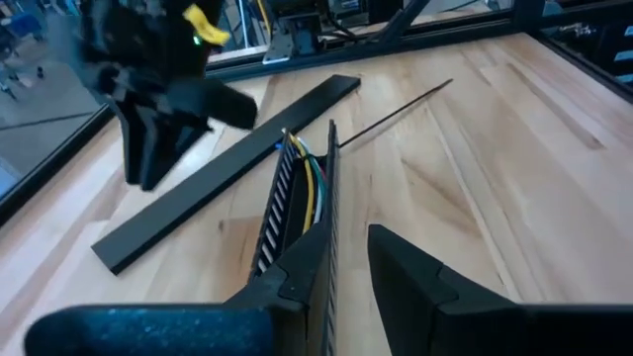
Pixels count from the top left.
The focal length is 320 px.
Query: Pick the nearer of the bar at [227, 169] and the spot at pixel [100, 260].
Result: the spot at pixel [100, 260]
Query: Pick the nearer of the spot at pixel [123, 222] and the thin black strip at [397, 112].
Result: the spot at pixel [123, 222]
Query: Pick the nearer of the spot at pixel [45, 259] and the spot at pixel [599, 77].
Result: the spot at pixel [45, 259]
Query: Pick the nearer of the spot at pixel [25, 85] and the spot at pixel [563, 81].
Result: the spot at pixel [563, 81]
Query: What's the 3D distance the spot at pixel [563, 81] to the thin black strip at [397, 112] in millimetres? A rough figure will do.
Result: approximately 208 mm
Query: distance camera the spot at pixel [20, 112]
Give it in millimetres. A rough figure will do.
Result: approximately 3069 mm
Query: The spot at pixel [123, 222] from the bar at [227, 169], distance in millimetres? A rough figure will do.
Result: approximately 125 mm
